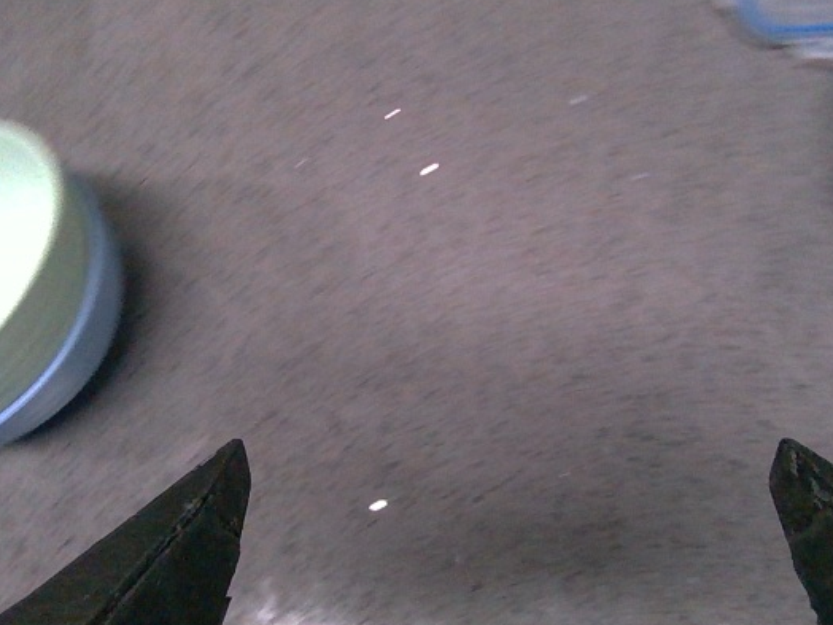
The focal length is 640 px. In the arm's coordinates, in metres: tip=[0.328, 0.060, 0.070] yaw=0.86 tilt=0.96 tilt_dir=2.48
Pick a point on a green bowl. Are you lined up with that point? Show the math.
Green bowl: pixel (11, 245)
Where the gripper would land if lowered straight down: (491, 546)
Offset right in the picture ≈ -0.203 m
Offset up in the picture ≈ 0.117 m
Picture right, in the arm's axes = (cos(yaw), sin(yaw)) = (cos(0.86), sin(0.86)) = (0.652, 0.758)
Picture up, in the arm's axes = (-sin(yaw), cos(yaw)) = (-0.758, 0.652)
Move = offset right * picture right + offset up * picture up = -0.203 * (0.652, 0.758) + 0.117 * (-0.758, 0.652) = (-0.221, -0.078) m
New position = tip + move = (0.328, 0.060) + (-0.221, -0.078) = (0.107, -0.018) m
Length of the move = sqrt((-0.221)^2 + (-0.078)^2) = 0.234 m
Lined up (within 0.02 m)? 0.234 >= 0.02, so no
